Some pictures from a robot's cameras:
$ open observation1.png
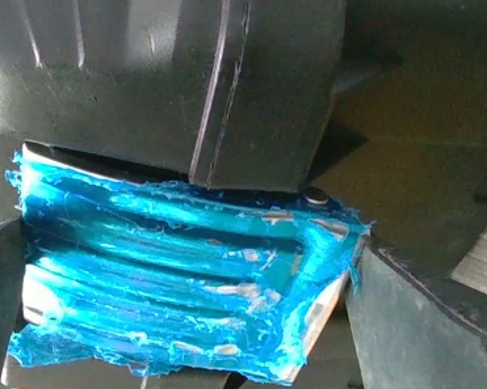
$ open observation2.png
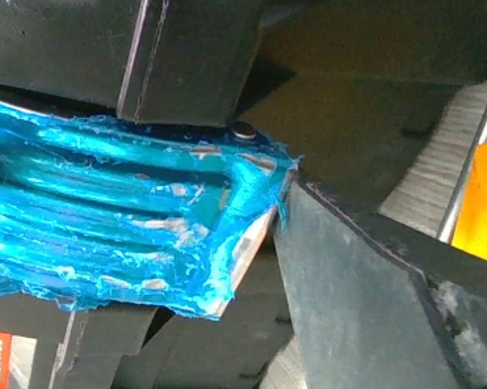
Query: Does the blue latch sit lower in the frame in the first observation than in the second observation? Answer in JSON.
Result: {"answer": "yes"}
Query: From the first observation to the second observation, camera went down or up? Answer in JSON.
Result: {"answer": "down"}
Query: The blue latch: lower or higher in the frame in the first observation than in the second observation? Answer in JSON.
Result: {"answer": "lower"}
